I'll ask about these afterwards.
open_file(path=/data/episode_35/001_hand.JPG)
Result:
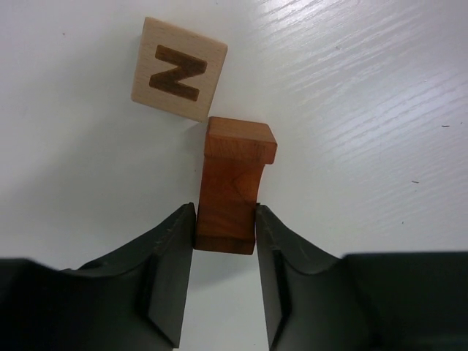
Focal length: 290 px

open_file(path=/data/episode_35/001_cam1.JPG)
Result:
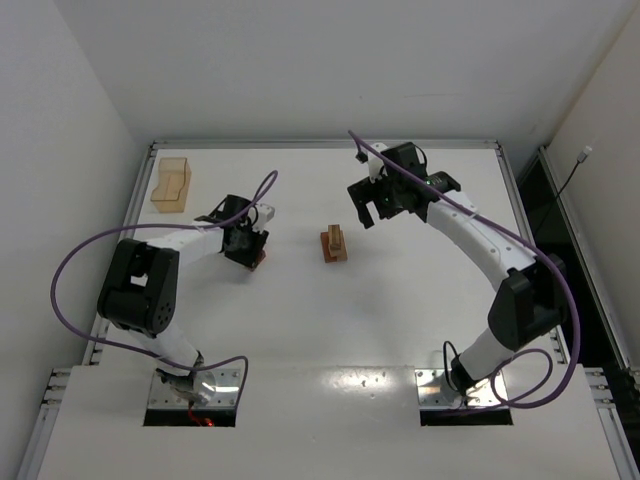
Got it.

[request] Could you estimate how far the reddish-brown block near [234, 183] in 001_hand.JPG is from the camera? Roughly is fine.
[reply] That's 141 millimetres.
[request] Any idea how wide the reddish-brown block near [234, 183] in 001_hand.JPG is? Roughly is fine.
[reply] Maybe 28 millimetres.
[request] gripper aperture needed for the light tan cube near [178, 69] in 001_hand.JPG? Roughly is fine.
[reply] It's about 29 millimetres across.
